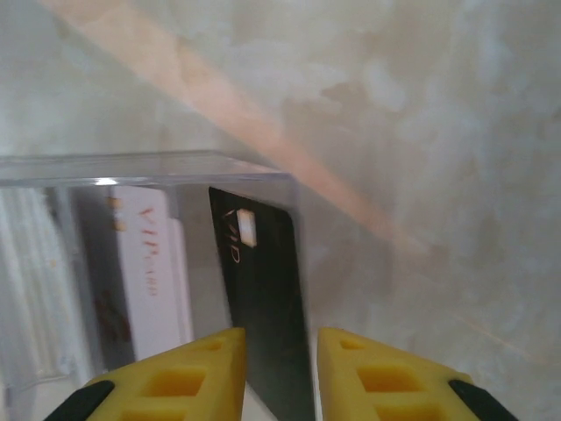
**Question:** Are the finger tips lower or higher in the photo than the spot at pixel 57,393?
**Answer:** Higher

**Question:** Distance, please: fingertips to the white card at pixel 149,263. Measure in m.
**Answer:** About 0.049m

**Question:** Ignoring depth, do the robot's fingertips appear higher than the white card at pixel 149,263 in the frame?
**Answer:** No

